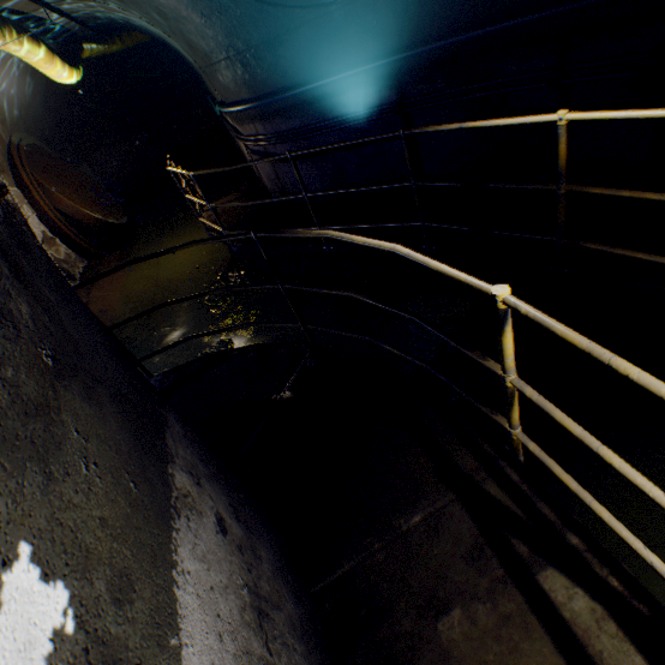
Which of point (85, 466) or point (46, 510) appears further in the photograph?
point (85, 466)

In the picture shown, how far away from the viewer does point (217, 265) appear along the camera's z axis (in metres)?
8.22

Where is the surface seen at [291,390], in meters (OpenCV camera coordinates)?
(-0.36, 0.49, 3.32)

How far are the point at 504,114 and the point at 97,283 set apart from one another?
8610mm

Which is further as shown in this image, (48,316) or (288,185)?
(288,185)

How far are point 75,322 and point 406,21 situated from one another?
4.54 metres

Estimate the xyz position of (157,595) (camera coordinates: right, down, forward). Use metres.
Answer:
(-0.41, 0.61, 0.92)

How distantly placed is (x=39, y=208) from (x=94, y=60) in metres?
7.16

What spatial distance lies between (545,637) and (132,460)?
73.6 inches

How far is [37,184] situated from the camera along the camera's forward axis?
7.96m

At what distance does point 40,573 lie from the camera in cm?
63

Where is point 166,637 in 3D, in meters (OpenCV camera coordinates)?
(-0.37, 0.67, 0.88)

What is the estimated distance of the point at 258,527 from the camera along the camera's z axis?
6.41 feet

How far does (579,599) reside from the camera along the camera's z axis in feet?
5.81

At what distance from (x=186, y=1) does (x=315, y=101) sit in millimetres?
1870

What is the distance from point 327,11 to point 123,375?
473cm

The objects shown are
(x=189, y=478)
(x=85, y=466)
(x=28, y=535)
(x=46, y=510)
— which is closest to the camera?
(x=28, y=535)

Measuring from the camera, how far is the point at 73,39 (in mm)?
8391

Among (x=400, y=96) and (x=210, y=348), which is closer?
(x=400, y=96)

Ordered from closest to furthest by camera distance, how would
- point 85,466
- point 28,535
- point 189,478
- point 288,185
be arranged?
point 28,535, point 85,466, point 189,478, point 288,185

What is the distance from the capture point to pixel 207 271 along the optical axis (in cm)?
818

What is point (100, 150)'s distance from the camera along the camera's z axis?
12733 millimetres

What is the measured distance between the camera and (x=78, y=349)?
109 cm
